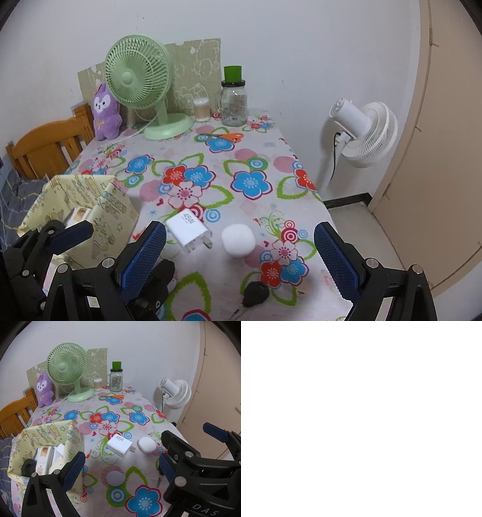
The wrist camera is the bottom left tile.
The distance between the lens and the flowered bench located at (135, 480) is 8 inches.
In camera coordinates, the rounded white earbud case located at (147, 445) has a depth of 10 inches.
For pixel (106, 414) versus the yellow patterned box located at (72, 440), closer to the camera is the yellow patterned box located at (72, 440).
